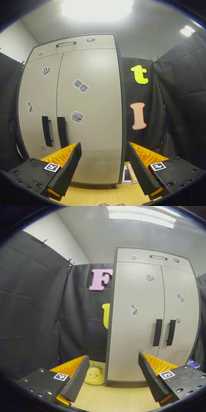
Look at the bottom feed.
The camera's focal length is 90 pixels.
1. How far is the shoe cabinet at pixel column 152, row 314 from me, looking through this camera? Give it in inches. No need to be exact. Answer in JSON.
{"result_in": 16}
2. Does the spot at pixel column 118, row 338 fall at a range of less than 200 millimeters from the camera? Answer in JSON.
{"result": false}
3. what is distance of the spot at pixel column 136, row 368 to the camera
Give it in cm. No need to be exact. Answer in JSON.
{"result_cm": 38}
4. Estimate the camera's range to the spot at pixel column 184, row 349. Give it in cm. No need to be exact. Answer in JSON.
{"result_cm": 31}
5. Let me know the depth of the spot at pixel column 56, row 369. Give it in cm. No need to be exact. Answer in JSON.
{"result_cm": 8}
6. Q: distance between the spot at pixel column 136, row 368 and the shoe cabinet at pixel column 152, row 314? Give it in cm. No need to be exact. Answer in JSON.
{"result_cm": 35}
